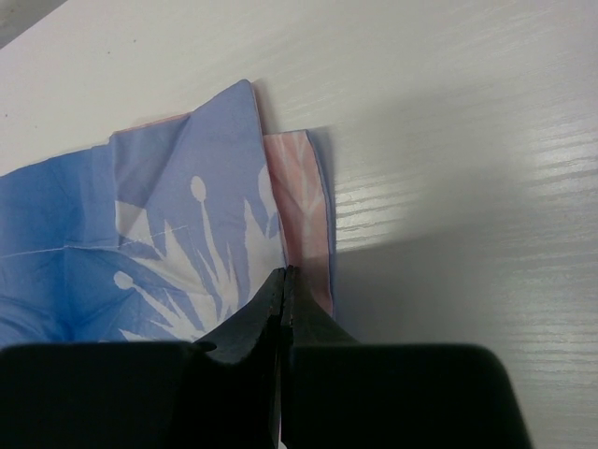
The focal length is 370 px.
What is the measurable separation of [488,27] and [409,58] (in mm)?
24

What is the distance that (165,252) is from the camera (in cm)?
17.3

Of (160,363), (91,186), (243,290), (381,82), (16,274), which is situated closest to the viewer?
(160,363)

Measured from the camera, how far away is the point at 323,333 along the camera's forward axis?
0.08m

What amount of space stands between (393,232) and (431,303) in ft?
0.09

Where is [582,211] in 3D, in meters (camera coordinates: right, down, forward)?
(0.083, -0.005, 0.108)

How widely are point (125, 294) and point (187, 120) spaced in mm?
96

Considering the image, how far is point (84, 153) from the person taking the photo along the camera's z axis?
0.641 feet

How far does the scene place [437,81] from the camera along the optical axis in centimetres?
12.0

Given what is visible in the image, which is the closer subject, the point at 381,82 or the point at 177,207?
the point at 381,82

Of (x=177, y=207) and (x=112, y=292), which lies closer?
(x=177, y=207)

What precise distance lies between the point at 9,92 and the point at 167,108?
0.427 ft

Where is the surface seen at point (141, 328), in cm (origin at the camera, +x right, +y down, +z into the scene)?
(-8.1, 5.1, 18.6)

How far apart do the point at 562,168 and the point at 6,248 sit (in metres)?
0.29

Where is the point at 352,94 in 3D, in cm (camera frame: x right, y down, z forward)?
(1.9, -4.8, 13.3)

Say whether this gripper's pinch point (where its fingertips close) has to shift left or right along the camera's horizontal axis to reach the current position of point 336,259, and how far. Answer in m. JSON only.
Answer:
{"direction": "right", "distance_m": 0.019}

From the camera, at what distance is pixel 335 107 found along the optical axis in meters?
0.14

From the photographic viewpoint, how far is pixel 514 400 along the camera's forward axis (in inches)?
1.25

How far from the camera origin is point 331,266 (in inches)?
5.66

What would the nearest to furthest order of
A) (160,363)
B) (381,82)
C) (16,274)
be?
(160,363), (381,82), (16,274)

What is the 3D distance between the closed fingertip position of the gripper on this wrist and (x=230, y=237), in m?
0.03

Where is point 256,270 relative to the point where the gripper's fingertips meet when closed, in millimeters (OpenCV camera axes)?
(-13, -1, 4)

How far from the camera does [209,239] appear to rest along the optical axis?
163 mm

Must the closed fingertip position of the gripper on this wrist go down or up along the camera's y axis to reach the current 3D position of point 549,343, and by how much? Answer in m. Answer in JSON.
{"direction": "down", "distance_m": 0.018}

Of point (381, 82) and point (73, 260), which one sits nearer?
point (381, 82)

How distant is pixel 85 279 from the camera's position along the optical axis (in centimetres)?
20.2

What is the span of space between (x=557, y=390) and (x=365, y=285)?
0.07 m
